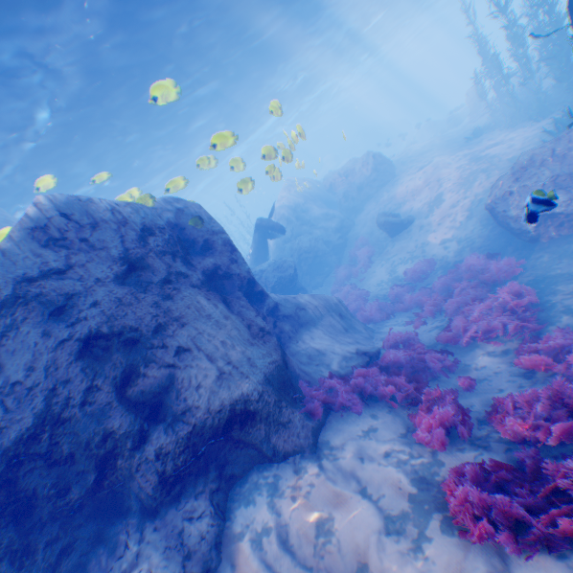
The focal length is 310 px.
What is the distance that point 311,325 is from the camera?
1033 cm

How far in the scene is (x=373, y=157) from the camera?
78.3 feet

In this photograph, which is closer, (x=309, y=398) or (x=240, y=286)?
(x=309, y=398)

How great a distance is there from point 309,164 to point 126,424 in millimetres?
69836

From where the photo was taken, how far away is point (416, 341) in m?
8.06

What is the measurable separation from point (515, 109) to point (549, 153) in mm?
10749

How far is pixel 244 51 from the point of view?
18.9m

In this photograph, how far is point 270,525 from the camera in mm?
4999

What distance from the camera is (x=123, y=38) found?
12.0 meters

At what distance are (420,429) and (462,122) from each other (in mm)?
38174

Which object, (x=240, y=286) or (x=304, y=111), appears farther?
(x=304, y=111)

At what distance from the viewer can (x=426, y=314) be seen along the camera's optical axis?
10.6 metres

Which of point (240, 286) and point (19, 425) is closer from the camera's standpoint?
point (19, 425)

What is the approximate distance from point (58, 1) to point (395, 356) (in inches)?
551

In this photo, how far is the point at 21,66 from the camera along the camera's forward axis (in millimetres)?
10239

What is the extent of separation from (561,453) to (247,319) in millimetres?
5767

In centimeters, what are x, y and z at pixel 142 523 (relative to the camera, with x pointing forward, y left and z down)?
(514, 248, 409)

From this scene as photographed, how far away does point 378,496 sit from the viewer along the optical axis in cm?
465

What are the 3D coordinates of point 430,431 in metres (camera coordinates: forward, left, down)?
(5.06, -2.39, 2.42)

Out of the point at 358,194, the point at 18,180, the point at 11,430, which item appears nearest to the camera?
the point at 11,430

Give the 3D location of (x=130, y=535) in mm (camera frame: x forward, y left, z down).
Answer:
(5029, 2628, 4199)

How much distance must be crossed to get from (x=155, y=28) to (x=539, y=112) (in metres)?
19.1

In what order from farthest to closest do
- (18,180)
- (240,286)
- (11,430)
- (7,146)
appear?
(18,180) > (7,146) > (240,286) > (11,430)
